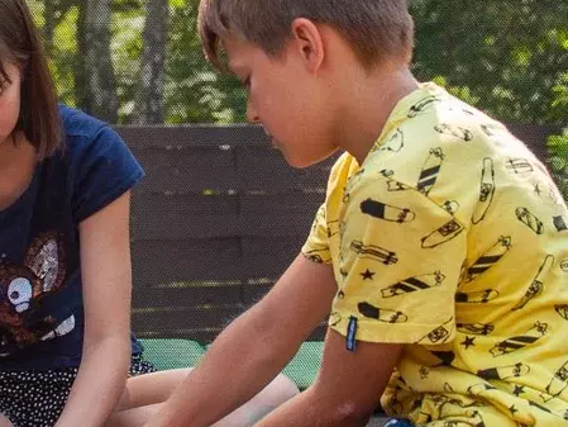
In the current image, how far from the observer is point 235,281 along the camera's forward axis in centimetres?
358

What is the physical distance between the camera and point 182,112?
3.56m

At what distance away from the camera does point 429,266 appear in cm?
139

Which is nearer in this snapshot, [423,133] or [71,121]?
[423,133]

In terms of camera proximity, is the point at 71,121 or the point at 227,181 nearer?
the point at 71,121

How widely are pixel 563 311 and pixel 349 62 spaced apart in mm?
325

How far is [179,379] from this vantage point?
2.20 m

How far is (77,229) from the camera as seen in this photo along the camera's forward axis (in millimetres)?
2053

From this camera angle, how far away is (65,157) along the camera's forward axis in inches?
80.4

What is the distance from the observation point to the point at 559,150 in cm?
355

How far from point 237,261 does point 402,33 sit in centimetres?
209

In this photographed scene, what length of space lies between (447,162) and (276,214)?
2259 millimetres

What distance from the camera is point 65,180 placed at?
2041mm

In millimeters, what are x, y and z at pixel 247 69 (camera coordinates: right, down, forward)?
(-38, -148, 1557)

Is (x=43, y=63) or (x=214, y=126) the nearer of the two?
(x=43, y=63)

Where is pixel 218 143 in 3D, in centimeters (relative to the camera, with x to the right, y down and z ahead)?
(-16, -17, 364)

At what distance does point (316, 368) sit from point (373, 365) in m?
1.57

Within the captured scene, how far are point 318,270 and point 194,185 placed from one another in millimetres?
1904

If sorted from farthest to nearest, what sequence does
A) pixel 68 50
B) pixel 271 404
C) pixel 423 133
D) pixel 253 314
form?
1. pixel 68 50
2. pixel 271 404
3. pixel 253 314
4. pixel 423 133

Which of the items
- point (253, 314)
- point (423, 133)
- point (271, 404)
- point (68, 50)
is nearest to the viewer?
point (423, 133)

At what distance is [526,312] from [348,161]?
0.34 metres

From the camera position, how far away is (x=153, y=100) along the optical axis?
3519 mm

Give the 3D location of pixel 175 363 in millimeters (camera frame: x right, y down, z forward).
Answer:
(-212, 292, 2937)
